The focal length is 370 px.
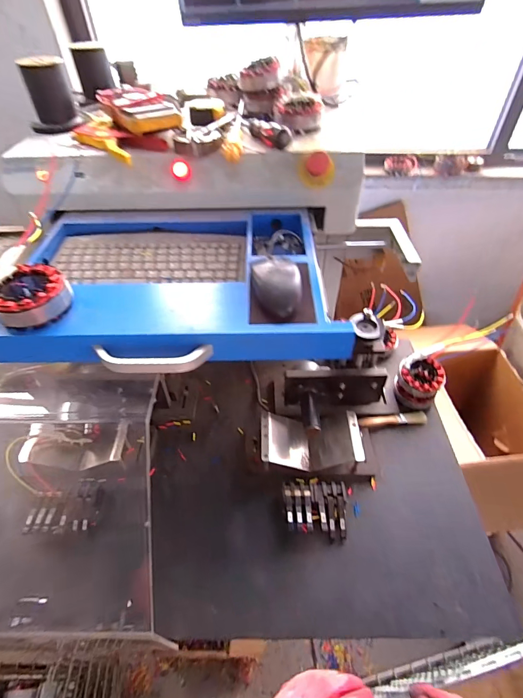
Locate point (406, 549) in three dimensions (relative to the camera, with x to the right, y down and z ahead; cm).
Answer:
(23.9, 33.1, 60.4)

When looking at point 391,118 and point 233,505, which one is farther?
point 391,118

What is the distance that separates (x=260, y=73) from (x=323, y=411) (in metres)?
0.657

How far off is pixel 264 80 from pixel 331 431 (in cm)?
67.9

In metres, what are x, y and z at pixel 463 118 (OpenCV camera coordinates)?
(0.724, -0.827, 1.314)

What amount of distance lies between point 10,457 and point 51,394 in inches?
9.50

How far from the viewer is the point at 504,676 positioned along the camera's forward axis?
95.8cm

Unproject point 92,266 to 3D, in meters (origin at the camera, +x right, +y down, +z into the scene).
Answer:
(-0.256, -0.125, 0.554)

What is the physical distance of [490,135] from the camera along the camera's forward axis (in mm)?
1257

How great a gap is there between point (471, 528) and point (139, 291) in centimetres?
65.1

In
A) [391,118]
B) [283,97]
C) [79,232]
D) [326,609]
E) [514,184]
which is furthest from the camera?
[391,118]

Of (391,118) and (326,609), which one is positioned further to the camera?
(391,118)

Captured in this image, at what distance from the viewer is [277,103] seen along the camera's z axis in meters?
0.654

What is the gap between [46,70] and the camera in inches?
25.04

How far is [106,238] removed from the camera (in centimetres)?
60.4

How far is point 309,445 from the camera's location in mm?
696

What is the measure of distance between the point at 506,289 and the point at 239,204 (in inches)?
51.77

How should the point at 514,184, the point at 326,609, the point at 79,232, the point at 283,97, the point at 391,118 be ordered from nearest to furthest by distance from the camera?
the point at 326,609, the point at 79,232, the point at 283,97, the point at 514,184, the point at 391,118

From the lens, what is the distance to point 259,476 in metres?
0.665

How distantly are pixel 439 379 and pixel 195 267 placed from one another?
54.1cm

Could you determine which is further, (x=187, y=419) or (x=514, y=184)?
(x=514, y=184)

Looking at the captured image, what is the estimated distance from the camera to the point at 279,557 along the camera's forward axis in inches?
22.74

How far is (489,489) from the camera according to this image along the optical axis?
4.865 feet
